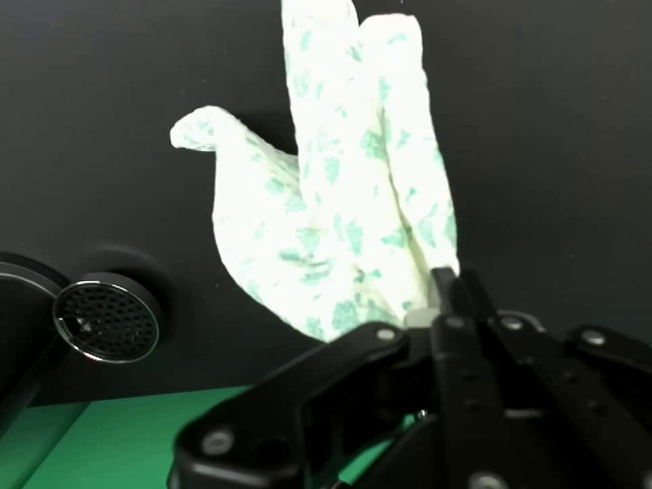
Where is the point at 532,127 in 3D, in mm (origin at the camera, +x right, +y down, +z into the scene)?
(159, -90, 373)

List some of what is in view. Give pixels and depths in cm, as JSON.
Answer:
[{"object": "round perforated tray", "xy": [109, 322], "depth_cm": 45.9}]

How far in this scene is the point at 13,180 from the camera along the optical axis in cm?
42.2

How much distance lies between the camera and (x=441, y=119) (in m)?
0.37

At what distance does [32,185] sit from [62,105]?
7.7 cm

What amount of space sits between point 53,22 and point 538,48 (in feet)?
1.11

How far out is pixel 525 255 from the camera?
0.43 metres

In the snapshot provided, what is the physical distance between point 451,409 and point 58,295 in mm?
456

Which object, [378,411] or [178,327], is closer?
[378,411]

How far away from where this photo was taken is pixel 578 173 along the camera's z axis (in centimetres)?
38.9

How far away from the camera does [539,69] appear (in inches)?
13.85

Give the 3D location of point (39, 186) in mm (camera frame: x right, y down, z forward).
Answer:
(-230, -47, 423)

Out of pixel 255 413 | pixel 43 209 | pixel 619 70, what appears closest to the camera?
pixel 255 413

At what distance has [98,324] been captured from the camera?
0.46 m

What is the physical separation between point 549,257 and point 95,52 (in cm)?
39.5

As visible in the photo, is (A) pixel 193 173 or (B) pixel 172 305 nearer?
(A) pixel 193 173

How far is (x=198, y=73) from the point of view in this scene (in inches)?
14.56

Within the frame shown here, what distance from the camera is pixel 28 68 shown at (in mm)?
377
